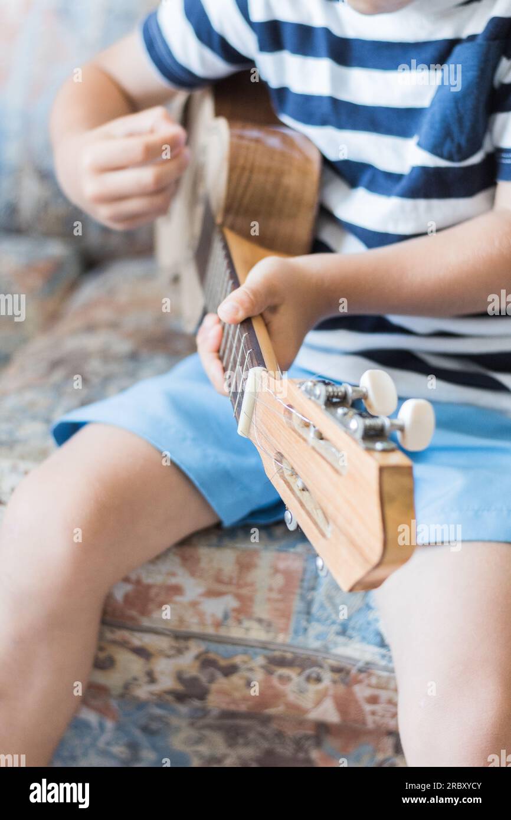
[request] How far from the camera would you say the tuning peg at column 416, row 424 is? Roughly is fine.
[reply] 49 centimeters
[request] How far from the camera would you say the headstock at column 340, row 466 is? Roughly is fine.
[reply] 49 centimeters
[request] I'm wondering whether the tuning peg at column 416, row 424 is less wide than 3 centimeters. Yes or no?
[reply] yes
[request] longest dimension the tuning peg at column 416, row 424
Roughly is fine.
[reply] 2 centimeters
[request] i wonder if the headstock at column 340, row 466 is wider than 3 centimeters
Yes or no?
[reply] yes
